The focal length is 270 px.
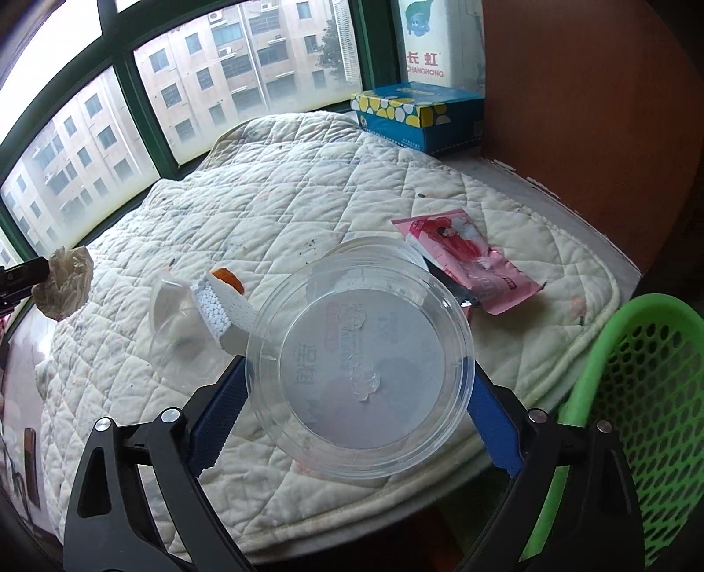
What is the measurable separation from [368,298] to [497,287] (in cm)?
10.7

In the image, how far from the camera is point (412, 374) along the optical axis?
0.100 meters

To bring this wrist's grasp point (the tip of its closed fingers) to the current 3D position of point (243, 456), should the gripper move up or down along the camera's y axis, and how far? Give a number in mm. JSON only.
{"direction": "down", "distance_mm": 82}

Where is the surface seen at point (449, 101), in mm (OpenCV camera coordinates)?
(139, -267, 312)

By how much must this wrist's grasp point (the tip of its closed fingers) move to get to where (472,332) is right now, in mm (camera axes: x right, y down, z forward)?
(82, -3, 47)

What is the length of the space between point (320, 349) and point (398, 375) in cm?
3.3

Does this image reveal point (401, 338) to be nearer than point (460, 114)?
Yes

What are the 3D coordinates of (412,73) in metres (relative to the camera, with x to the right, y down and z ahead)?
(0.217, -0.780, 0.763)

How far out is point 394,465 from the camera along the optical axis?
87 mm

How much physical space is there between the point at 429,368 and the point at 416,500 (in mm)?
100

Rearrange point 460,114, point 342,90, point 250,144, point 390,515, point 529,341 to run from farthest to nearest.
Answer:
point 342,90 > point 250,144 > point 460,114 > point 529,341 > point 390,515

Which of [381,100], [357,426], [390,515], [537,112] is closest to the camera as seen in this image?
[357,426]

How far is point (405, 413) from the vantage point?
3.73 inches

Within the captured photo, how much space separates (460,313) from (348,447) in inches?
2.72

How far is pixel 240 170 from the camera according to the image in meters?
0.454

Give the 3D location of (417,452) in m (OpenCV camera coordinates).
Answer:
(0.024, 0.063, 0.086)

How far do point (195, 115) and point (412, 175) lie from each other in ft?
1.871

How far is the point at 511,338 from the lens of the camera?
0.168m

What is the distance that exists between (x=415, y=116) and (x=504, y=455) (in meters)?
0.384

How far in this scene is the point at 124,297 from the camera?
28.5cm

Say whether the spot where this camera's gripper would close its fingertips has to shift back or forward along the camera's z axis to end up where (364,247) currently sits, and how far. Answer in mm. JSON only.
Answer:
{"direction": "forward", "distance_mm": 105}

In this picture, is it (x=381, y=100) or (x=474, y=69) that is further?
(x=474, y=69)

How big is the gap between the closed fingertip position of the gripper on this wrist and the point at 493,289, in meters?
0.105

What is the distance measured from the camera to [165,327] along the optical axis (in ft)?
0.637

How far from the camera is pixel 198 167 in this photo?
53.5 cm

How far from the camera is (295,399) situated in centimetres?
10.0

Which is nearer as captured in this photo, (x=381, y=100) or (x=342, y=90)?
(x=381, y=100)
